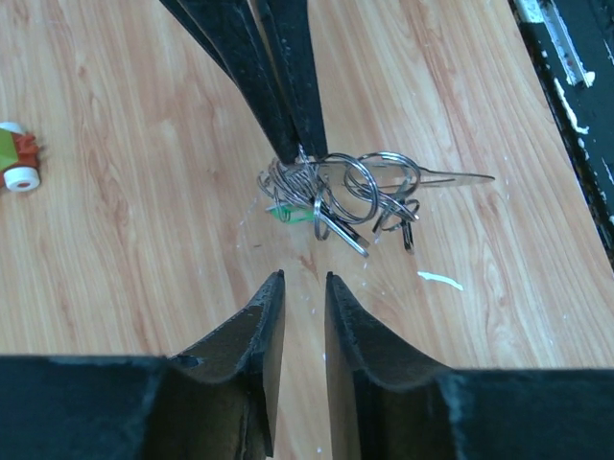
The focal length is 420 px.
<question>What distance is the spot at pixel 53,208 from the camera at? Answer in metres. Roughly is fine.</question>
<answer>around 0.40 m</answer>
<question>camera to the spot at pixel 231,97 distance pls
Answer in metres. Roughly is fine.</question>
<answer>around 0.36 m</answer>
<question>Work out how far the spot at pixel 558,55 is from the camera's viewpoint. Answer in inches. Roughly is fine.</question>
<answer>around 12 in</answer>
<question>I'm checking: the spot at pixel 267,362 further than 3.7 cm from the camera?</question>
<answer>yes</answer>
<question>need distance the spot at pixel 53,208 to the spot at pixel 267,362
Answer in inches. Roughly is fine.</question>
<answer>around 16 in</answer>
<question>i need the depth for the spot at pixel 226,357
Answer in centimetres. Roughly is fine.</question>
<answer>around 8 cm</answer>
